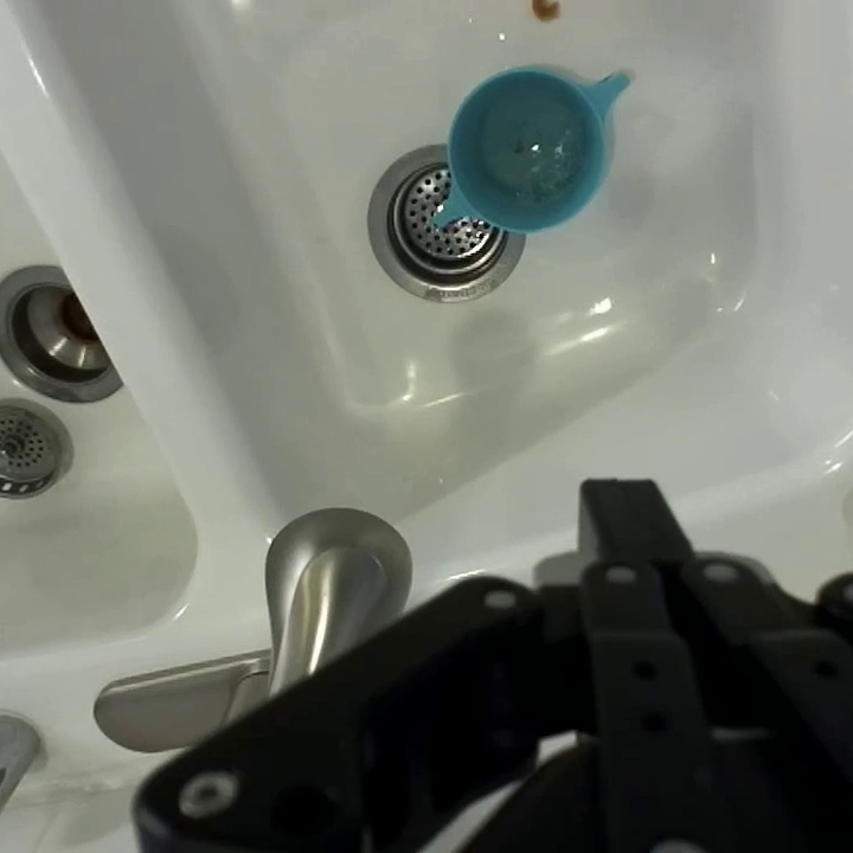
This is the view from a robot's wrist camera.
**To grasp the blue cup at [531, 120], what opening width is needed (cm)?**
Something like 10 cm.

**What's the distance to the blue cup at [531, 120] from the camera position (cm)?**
It's roughly 55 cm from the lens.

